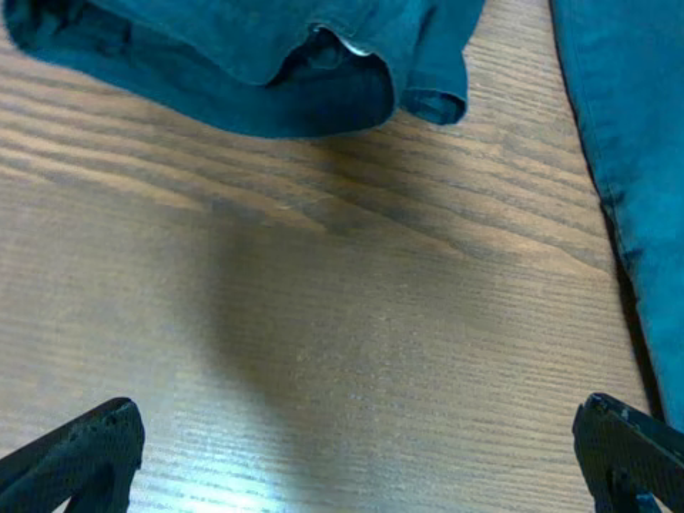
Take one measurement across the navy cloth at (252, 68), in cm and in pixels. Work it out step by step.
True size ≈ 18.1 cm
Endpoints: (71, 68), (463, 68)
Size in the image = 463 - 71 = 392 px
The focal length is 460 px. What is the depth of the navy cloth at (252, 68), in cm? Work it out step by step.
Distance from the camera = focal length · true size / size in the image = 460 · 18.1 / 392 = 21.2 cm
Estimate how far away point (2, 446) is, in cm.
19.6
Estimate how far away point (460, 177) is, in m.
0.258
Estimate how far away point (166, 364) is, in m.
0.213
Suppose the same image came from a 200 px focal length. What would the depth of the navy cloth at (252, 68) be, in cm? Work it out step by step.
Distance from the camera = focal length · true size / size in the image = 200 · 18.1 / 392 = 9.2 cm
